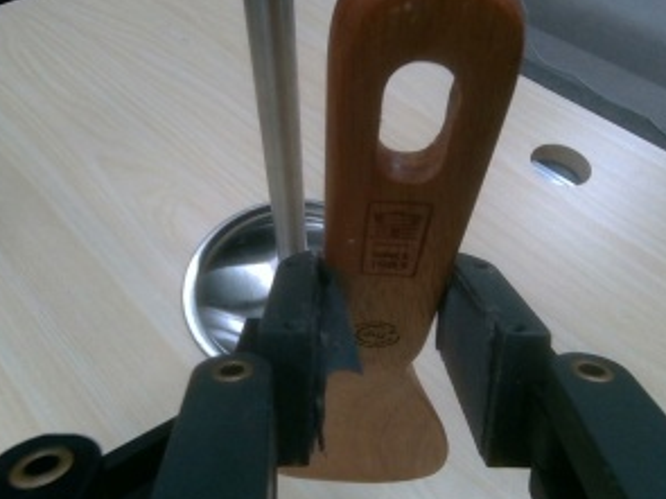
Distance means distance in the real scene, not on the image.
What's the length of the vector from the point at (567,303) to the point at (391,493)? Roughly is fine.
roughly 17 cm
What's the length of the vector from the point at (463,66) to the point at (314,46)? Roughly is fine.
roughly 46 cm
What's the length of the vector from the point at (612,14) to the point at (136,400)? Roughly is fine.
roughly 226 cm
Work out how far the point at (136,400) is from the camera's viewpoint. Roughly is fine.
roughly 28 cm
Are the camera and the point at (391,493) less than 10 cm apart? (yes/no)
no
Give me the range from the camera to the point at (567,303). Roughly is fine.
roughly 32 cm
